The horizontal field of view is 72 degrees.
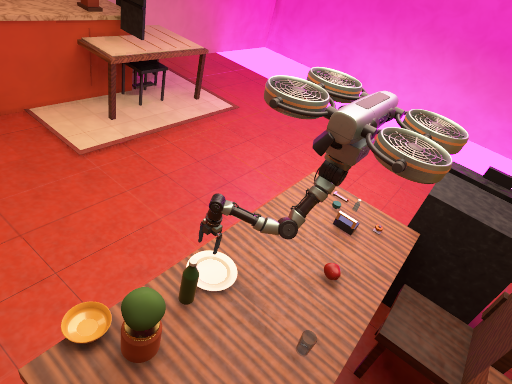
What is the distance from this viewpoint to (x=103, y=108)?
4.325 metres

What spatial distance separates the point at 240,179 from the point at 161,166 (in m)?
0.844

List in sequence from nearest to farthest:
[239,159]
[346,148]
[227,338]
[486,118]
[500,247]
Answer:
[346,148] < [227,338] < [500,247] < [239,159] < [486,118]

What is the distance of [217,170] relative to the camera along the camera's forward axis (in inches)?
152.71

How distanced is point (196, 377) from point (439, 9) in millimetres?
7113

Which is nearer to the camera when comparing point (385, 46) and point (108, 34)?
point (108, 34)

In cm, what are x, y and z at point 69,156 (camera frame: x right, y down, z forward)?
(-182.9, -34.8, 346.4)

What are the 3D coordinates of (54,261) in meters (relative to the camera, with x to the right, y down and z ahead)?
(-1.424, 0.491, 2.496)

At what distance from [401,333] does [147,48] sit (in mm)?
3948

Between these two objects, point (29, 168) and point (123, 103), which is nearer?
point (29, 168)

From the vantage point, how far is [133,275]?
255.9 centimetres

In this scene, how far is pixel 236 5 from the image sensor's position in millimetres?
7010

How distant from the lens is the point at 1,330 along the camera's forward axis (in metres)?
2.052

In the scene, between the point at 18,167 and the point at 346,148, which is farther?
the point at 18,167

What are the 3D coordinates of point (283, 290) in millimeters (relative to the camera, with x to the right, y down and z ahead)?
(140, 502, 1800)

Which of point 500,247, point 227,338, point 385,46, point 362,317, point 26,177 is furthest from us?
point 385,46

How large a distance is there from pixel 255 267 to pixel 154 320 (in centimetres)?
74.7

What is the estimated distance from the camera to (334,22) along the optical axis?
7.339 m

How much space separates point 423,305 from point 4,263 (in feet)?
9.228

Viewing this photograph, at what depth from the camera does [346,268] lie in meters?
2.036

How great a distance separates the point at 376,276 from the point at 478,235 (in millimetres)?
804

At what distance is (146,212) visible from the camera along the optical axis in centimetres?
310.2

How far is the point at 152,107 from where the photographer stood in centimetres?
465.0
